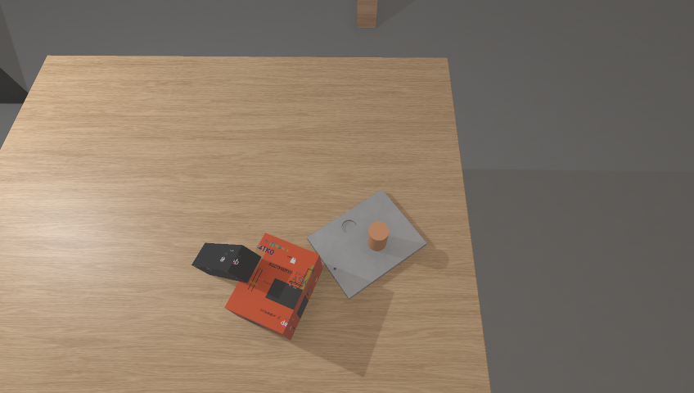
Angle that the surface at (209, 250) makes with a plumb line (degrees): 46 degrees
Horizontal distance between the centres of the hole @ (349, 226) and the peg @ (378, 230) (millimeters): 58 mm
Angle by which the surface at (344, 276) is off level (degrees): 0 degrees
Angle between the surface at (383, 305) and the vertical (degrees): 90 degrees
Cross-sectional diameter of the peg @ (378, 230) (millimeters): 34 mm
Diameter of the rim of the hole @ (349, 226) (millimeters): 27 mm
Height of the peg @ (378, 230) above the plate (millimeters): 55 mm
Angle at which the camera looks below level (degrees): 63 degrees
